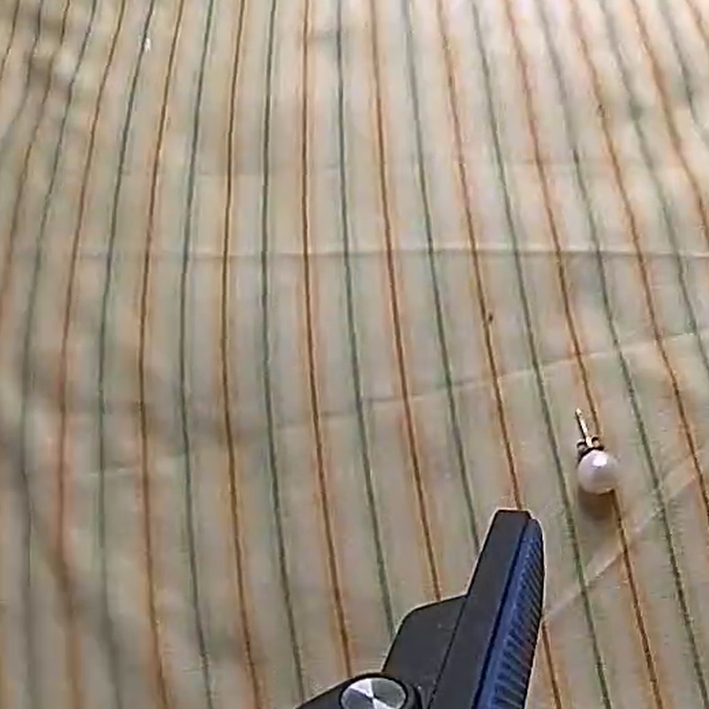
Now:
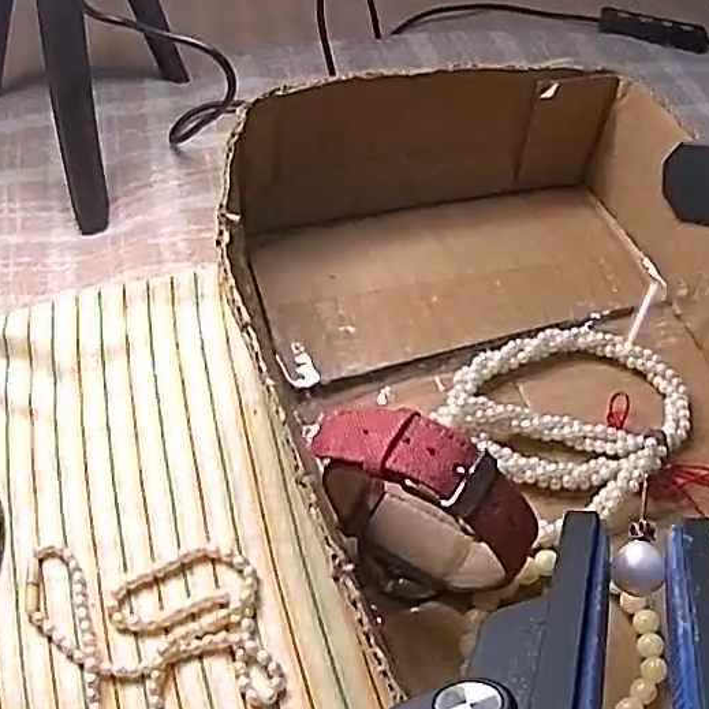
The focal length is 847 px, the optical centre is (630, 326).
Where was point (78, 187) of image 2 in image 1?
out of view
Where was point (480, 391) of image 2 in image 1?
out of view
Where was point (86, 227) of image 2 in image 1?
out of view
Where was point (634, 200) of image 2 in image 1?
out of view
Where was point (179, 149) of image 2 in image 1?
out of view
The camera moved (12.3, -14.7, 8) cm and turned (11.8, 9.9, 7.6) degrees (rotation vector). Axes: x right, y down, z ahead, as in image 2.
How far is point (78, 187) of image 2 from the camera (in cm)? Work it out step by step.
In image 1: out of view, so can't triangulate
Depth ≈ 28.9 cm
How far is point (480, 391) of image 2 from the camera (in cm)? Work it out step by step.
In image 1: out of view, so can't triangulate
Depth ≈ 28.8 cm
